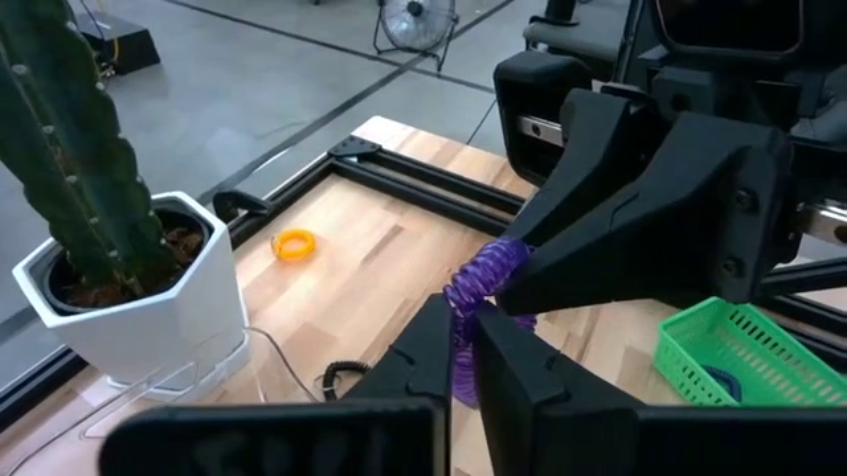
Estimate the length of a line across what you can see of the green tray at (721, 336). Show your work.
Physical size ≈ 13.4 cm
Opposite edges: (657, 351), (810, 351)
Size in the image = 810 - 657 = 153 px
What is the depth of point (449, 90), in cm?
281.2
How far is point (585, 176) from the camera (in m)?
0.139
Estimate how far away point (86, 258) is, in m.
0.302
